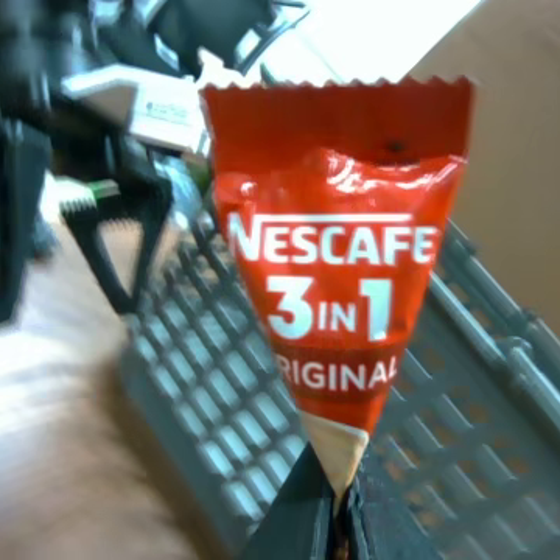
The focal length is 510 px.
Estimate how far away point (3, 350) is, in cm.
36.9
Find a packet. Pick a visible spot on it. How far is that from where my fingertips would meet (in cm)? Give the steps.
Where the fingertips would meet: at (339, 463), depth ≈ 9.5 cm
Packet: at (339, 162), depth ≈ 6.6 cm
Forward = object depth - fingertip depth = 6.6 - 9.5 = -2.9 cm
Right of the fingertips ≈ 0.0 cm
Down from the fingertips ≈ -5.0 cm
Total distance = sqrt(forward^2 + right^2 + down^2) = sqrt((-2.9)^2 + 0.0^2 + (-5.0)^2) = 5.8 cm
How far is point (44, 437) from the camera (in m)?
0.348
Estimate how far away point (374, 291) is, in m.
0.066
